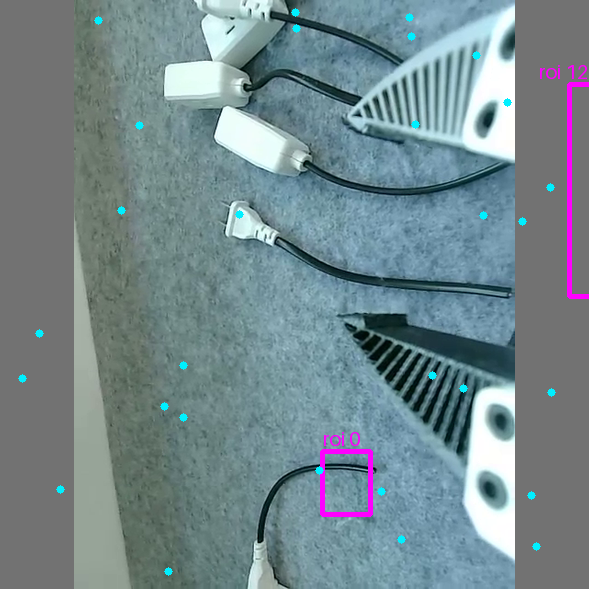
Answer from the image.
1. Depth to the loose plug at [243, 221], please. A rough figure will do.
I'd estimate 0.25 metres.
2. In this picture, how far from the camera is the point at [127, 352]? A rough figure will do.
That's 0.37 metres.
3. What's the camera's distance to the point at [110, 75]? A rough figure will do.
0.33 metres.
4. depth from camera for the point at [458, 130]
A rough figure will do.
Looks like 0.08 metres.
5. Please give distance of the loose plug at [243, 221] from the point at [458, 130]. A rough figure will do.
Just about 0.18 metres.
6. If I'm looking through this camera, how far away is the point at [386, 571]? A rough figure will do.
Its depth is about 0.24 metres.
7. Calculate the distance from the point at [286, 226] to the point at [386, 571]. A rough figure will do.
Around 0.21 metres.
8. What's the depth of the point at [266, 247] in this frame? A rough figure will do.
Maybe 0.26 metres.
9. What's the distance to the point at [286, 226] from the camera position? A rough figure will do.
About 0.25 metres.
